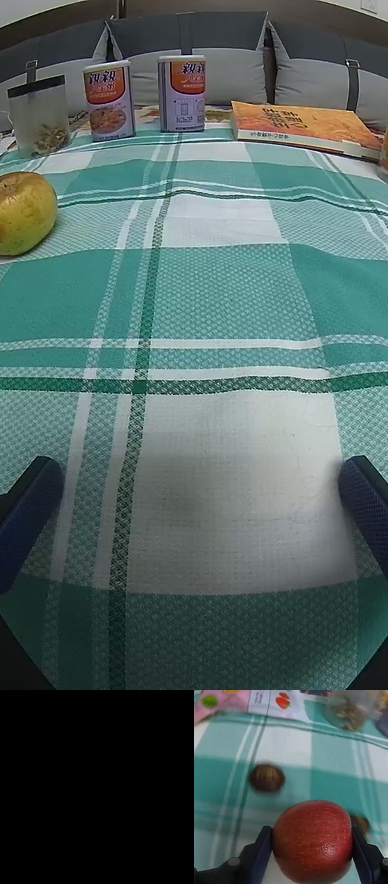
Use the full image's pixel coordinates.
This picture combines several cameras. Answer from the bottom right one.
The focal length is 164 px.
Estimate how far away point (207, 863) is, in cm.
13.6
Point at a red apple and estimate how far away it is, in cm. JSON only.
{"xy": [312, 843], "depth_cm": 8.8}
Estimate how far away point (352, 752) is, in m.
0.253
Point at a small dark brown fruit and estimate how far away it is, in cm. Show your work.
Location: (266, 777)
Edge pixels: (263, 792), (270, 763)
Size in pixels = sqrt((270 - 263)**2 + (792 - 763)**2) = 30 px
Actual size ~ 3.5 cm
Distance = focal length * actual size / size in pixels = 164 * 3.5 / 30 = 19.1 cm
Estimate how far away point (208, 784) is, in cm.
18.0
